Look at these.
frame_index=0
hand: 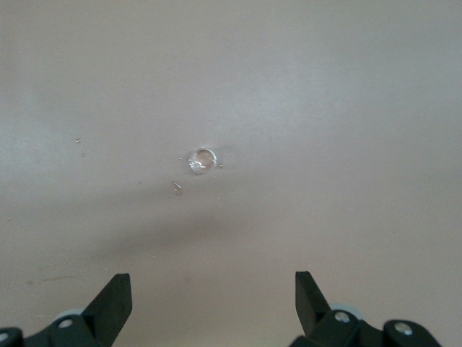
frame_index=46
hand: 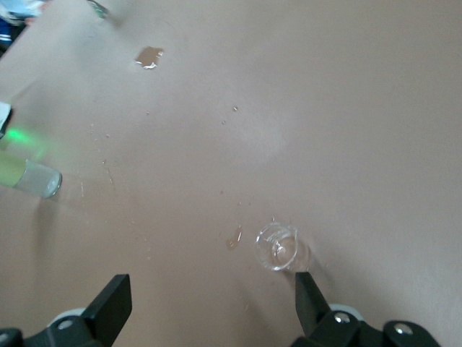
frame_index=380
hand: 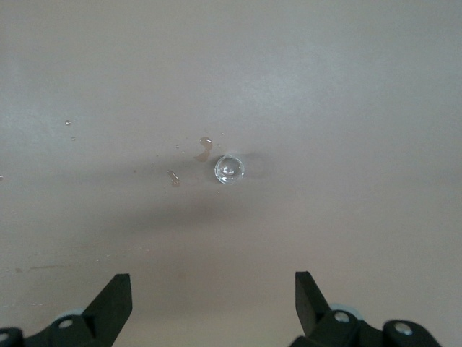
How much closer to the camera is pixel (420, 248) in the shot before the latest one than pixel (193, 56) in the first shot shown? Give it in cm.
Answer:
27.3 centimetres
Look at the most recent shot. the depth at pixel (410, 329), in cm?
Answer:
9.4 centimetres
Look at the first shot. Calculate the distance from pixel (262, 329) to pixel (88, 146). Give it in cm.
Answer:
56.2 centimetres
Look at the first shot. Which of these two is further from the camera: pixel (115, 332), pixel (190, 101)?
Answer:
Pixel (190, 101)
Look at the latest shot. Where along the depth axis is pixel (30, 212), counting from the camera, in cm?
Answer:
56.1 centimetres
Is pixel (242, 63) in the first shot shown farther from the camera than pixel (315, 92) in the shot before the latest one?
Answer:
Yes
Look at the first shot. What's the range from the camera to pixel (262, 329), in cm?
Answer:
64.3 centimetres
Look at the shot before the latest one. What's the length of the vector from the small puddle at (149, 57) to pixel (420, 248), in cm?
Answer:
69.6 centimetres
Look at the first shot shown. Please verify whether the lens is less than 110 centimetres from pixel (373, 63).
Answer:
Yes
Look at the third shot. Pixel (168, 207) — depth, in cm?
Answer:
55.6 centimetres
